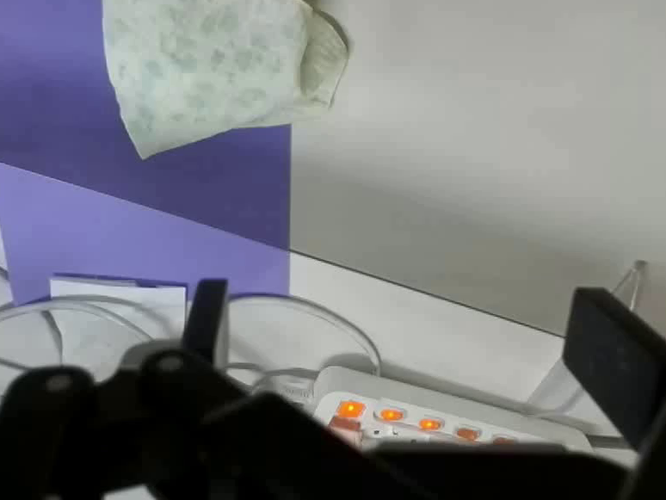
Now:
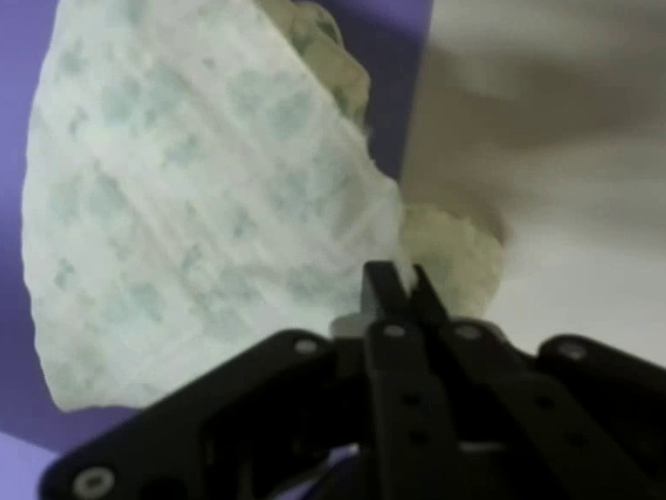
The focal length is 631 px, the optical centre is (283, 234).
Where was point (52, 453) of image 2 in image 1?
[133, 203]
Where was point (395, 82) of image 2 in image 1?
out of view
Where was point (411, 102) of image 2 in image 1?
out of view
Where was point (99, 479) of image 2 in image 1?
on the gripper
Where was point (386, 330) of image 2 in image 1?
on the gripper
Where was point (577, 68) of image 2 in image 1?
out of view
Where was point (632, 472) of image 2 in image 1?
on the gripper
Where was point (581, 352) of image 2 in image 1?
on the gripper
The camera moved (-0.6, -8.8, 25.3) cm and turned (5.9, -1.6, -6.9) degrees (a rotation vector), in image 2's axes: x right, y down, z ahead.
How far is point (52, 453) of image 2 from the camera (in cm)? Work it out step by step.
In image 1: (133, 203)
Lens distortion: small
Without the rotation = (133, 203) rotated by (-5.9, 1.6, 6.9) degrees = (153, 251)
Parallax in y = 251 - 453 = -202 px
Pixels from centre = 251 - 234 = 17 px
Depth = (focal length * move down - pixels from centre * move ahead) / parallax = (631 * (-8.8) - 17 * 25.3) / (-202) = (-5552.8 - 430.1) / (-202) = -5982.9 / (-202) = 29.6 cm
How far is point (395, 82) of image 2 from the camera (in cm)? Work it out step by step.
In image 1: out of view, so can't triangulate
Depth ~ 22.0 cm
